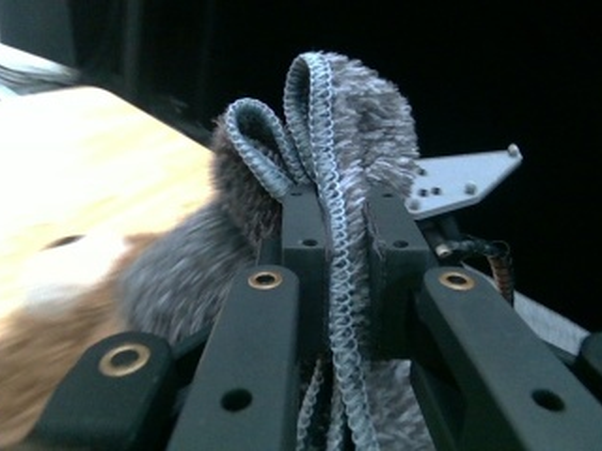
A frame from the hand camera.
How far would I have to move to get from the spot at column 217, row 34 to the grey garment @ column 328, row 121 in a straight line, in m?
1.387 m
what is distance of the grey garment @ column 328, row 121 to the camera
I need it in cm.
11.3 cm
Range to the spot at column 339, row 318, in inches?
3.6 in
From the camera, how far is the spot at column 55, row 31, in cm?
154.4 cm
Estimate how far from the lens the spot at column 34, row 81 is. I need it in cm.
171.4 cm
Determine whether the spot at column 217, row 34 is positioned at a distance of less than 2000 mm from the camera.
yes
